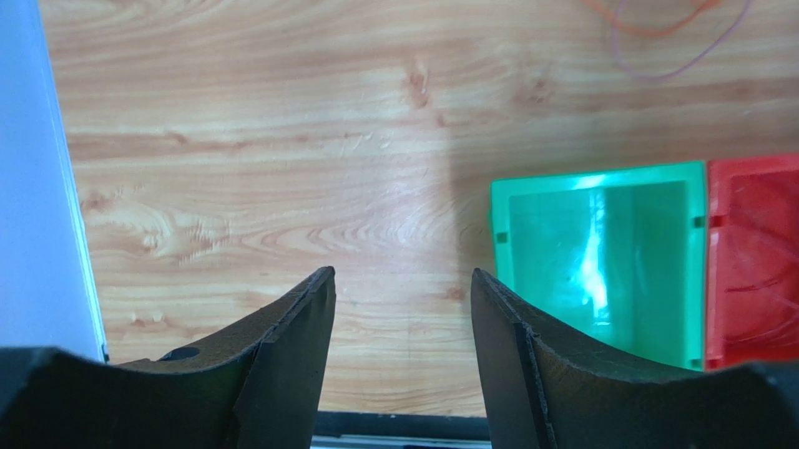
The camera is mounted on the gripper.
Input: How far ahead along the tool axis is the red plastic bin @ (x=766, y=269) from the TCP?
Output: The red plastic bin: 9.2 cm.
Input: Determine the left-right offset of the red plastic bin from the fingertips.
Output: 27.3 cm right.
